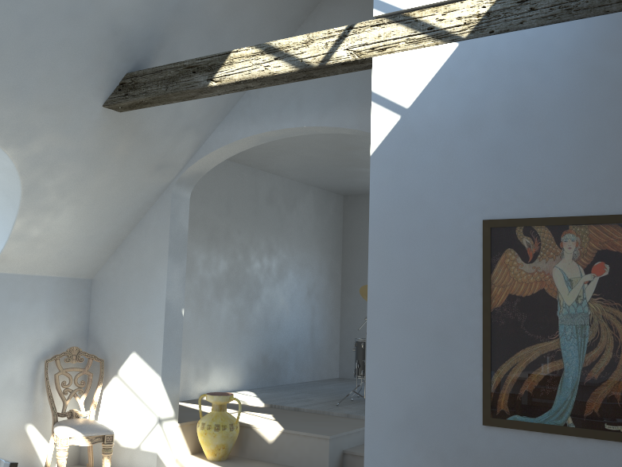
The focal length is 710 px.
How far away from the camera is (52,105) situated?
515 cm

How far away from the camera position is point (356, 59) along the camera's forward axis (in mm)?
4264

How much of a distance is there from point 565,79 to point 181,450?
488 centimetres

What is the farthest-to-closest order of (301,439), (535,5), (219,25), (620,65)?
(301,439) → (219,25) → (535,5) → (620,65)

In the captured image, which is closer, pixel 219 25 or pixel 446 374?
pixel 446 374

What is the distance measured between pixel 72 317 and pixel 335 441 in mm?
2805

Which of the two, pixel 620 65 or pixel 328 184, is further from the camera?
pixel 328 184

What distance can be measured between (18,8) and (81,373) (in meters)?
3.62

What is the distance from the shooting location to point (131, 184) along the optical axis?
20.8ft

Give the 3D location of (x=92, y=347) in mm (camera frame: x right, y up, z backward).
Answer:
(-2175, -1132, -6988)

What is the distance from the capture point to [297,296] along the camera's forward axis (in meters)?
10.4

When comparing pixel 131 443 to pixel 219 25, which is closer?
pixel 219 25

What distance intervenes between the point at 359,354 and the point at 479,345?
16.4 ft

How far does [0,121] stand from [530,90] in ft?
11.8

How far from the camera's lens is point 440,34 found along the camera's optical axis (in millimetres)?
3991

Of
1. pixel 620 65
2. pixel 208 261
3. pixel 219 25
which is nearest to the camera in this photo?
pixel 620 65

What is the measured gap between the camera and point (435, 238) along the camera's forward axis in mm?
3863

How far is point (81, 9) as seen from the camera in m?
4.68

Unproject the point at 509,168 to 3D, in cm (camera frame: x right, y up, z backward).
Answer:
(103, 34, -369)

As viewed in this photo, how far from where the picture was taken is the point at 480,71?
3.83 m

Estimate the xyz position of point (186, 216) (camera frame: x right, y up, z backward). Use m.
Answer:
(-1.21, 0.16, -6.82)

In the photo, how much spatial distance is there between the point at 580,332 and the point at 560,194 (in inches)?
26.8

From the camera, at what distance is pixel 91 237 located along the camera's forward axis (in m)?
6.58
